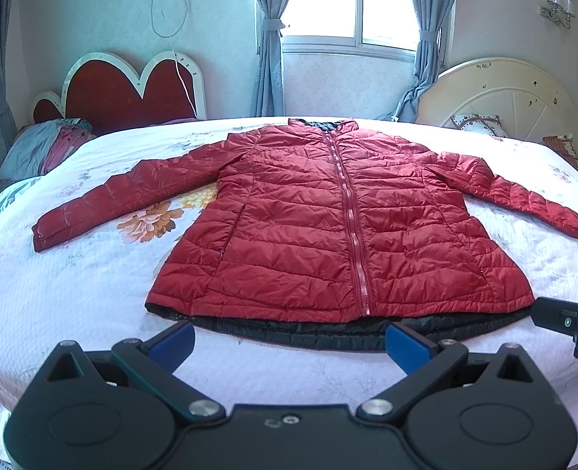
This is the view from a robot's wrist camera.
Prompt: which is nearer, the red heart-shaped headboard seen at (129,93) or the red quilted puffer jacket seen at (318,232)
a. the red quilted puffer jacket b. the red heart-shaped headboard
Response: a

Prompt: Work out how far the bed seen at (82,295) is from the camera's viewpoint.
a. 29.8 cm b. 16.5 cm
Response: a

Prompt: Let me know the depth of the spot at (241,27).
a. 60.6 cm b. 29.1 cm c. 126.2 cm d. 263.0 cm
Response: c

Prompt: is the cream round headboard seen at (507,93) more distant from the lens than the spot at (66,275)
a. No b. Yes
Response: b

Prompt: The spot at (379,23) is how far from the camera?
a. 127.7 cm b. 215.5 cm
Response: a

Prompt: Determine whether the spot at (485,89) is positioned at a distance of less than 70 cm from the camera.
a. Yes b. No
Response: b

